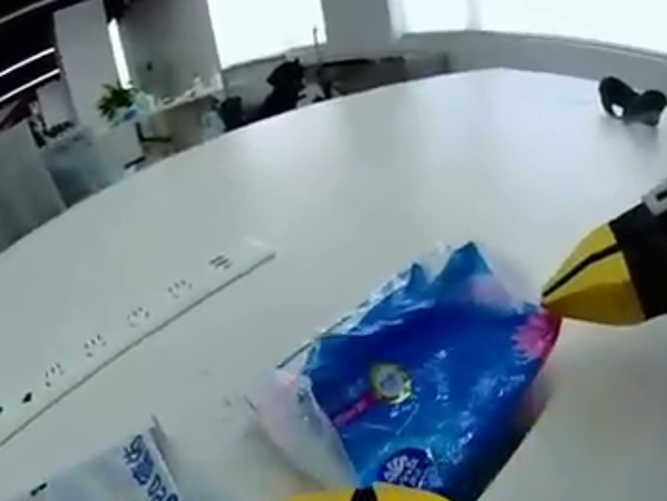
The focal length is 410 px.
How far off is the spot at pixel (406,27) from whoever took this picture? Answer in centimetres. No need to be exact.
236 cm from the camera.
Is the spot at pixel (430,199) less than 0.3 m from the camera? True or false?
false
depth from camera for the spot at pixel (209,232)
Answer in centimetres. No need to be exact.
Approximately 41 cm.
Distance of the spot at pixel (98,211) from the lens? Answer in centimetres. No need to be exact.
It's roughly 60 cm from the lens.
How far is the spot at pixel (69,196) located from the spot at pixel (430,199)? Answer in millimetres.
~1583 mm
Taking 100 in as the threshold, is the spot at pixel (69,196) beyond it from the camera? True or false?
false
